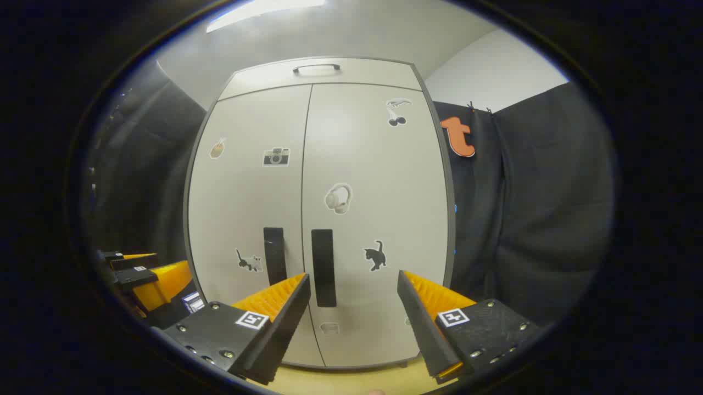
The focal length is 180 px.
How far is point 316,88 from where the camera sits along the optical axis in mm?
303

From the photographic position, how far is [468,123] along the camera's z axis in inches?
29.51

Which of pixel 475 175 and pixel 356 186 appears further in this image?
pixel 475 175

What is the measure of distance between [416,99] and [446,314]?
1.368ft

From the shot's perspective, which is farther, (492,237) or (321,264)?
(492,237)

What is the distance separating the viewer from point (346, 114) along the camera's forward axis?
292 mm

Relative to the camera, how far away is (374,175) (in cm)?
27.9

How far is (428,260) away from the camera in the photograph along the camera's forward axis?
26.4 cm

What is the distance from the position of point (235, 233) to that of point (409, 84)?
0.521 m

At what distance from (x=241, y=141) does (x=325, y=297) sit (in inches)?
13.76

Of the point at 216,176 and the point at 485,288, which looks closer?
the point at 216,176

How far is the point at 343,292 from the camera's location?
25.3 centimetres

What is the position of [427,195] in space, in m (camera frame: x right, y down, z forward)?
(0.126, -0.012, 0.279)

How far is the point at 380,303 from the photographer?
10.01 inches

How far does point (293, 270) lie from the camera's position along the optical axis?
0.838ft

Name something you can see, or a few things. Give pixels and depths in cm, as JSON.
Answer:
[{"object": "black cat", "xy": [374, 255], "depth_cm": 26.4}]

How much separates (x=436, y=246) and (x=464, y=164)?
2.242 ft

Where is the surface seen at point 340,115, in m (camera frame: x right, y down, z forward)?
(-0.023, -0.183, 0.291)
